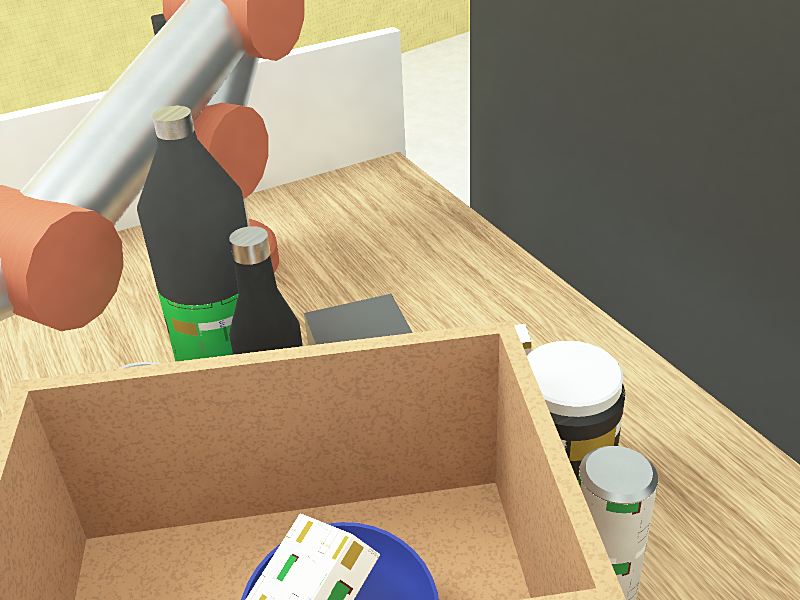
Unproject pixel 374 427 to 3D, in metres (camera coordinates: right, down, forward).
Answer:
(-0.021, 0.104, 0.708)

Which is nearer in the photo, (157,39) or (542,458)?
(542,458)

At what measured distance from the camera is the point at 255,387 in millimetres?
667

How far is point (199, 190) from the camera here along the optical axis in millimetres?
699

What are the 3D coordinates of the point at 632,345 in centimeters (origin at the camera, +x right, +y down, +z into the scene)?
(24.5, 4.8, 91.6)

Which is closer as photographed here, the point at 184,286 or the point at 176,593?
the point at 176,593

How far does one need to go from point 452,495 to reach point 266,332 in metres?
0.216

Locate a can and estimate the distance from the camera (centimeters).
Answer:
(621, 507), 58.2 centimeters

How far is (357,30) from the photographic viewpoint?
12.442 ft

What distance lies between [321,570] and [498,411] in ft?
0.688

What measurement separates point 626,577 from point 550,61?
0.726m

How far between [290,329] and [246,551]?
187 millimetres

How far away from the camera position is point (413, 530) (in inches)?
28.66

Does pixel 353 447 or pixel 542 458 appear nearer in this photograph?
pixel 542 458

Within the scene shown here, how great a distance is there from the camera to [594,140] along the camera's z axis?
1.111 m

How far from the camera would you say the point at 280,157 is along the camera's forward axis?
48.09 inches

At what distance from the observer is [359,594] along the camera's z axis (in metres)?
0.655

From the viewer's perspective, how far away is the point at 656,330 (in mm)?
1121
